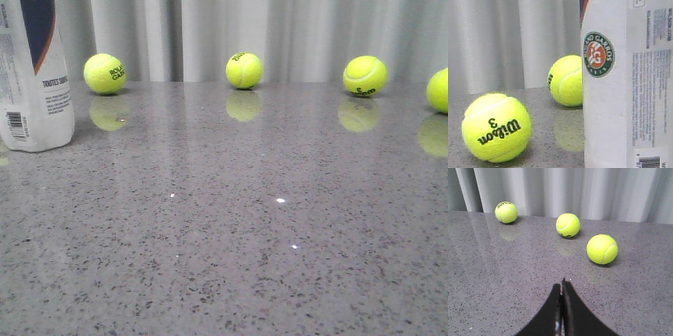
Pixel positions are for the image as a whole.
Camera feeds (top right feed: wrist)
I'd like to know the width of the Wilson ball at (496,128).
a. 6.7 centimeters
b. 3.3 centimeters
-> a
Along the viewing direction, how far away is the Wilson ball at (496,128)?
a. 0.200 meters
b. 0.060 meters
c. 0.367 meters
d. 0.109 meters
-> c
